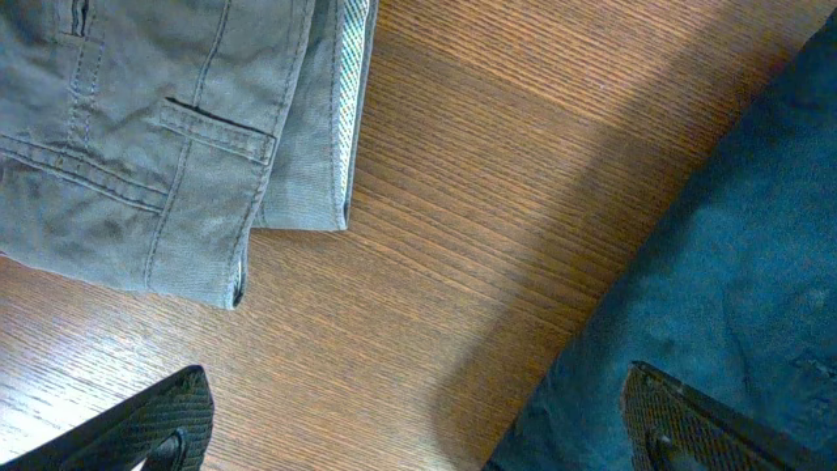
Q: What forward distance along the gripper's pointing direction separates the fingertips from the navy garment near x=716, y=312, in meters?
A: 0.079 meters.
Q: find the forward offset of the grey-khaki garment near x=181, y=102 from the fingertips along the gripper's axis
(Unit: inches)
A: 4.1 inches.
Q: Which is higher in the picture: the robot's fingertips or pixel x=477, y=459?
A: The robot's fingertips.
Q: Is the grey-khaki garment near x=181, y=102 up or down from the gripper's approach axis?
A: Up.
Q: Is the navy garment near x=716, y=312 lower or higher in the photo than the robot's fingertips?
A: Higher.
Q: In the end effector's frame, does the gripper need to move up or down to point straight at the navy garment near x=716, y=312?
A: Down.
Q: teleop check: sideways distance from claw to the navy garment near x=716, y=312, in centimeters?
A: 12.9 centimeters right.
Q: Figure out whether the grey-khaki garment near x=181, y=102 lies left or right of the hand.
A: Left.
